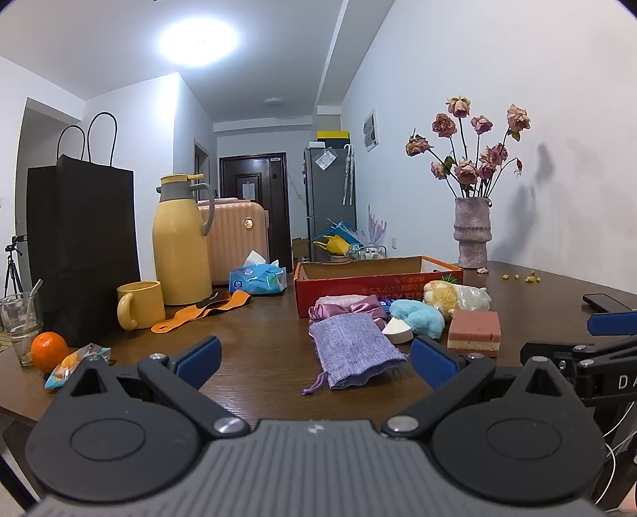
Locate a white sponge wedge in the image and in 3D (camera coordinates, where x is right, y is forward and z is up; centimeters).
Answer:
(395, 332), at (10.7, 39.2, -9.2)

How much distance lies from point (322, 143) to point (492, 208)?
2.664 m

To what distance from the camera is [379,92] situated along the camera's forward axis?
2.192m

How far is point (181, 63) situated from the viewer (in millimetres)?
2380

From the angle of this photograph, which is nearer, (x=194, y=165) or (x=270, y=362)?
(x=270, y=362)

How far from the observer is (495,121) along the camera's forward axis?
36.67 inches

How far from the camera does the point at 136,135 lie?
2.572m

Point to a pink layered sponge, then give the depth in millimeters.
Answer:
[473, 330], 338 millimeters

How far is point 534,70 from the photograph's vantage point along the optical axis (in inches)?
24.82

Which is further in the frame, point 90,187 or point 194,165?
point 194,165

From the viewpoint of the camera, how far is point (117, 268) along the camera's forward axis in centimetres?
50.9

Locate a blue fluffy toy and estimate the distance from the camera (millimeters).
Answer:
(419, 315), 399 millimeters

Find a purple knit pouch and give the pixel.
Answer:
(352, 350)

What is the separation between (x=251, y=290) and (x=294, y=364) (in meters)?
0.383

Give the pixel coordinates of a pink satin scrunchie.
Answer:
(350,308)

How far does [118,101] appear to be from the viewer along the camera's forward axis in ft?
8.119

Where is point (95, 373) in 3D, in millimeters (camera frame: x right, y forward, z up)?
(-73, 72, -35)

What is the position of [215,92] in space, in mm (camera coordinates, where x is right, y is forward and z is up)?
(-1344, 3291, 2284)

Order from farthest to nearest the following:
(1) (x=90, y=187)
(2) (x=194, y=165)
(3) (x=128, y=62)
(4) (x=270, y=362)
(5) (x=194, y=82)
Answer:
(2) (x=194, y=165), (5) (x=194, y=82), (3) (x=128, y=62), (1) (x=90, y=187), (4) (x=270, y=362)

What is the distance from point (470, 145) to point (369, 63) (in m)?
1.802

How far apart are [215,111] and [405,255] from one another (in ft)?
12.022

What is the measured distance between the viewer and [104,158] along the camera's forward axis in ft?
8.332

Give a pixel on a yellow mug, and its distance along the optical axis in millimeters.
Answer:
[139,304], 477 millimeters
